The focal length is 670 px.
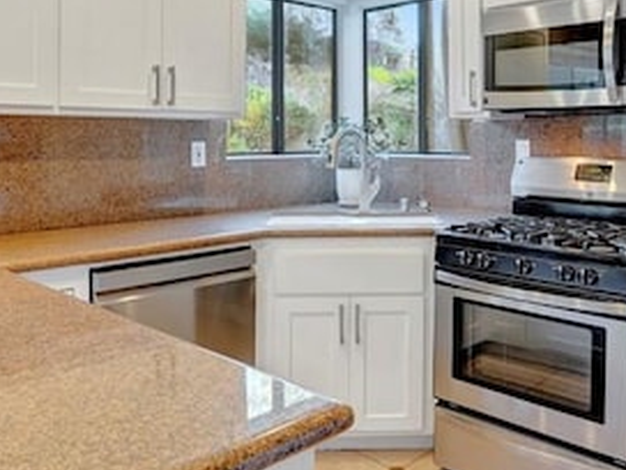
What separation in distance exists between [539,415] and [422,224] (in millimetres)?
842

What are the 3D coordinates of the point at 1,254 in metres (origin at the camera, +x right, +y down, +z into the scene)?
(-0.94, 0.05, 2.20)

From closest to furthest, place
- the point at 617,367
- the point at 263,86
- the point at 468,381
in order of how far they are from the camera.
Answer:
the point at 617,367 → the point at 468,381 → the point at 263,86

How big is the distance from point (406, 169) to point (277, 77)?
85 centimetres

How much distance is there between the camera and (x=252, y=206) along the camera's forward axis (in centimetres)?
335

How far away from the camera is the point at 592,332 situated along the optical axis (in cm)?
211

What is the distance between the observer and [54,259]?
6.95 ft

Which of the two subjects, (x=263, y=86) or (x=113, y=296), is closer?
(x=113, y=296)

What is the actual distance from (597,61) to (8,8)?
203 centimetres

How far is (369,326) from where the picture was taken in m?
2.69

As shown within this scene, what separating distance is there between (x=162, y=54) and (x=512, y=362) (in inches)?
69.3

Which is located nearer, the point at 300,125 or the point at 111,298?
the point at 111,298

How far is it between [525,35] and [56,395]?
2167 millimetres

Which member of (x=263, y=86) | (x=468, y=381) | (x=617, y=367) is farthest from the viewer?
(x=263, y=86)

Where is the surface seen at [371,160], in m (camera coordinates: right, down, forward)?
(0.32, -0.39, 3.42)

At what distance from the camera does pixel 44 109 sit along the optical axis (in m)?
2.39

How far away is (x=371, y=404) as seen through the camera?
274 centimetres

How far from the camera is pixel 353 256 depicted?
2.65 metres

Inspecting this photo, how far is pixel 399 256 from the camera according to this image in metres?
2.64

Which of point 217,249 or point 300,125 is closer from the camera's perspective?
point 217,249

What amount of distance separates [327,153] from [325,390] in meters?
1.35

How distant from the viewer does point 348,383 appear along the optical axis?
2.73m

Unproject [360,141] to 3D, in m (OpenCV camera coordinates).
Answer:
(0.26, -0.49, 3.44)
